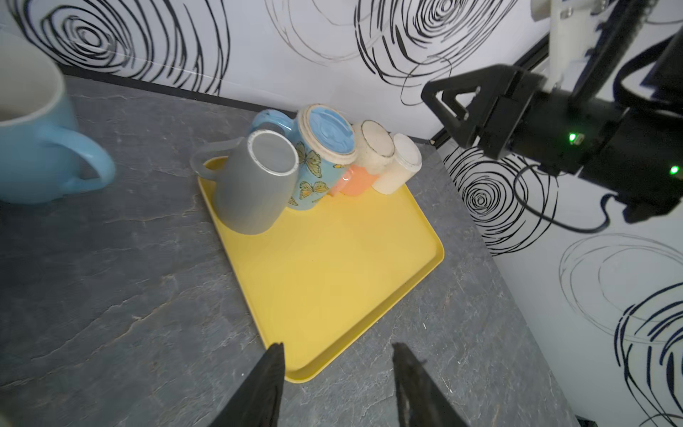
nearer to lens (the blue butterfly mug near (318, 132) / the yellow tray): the blue butterfly mug
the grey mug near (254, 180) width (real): 11.0 centimetres
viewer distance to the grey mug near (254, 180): 22.8 centimetres
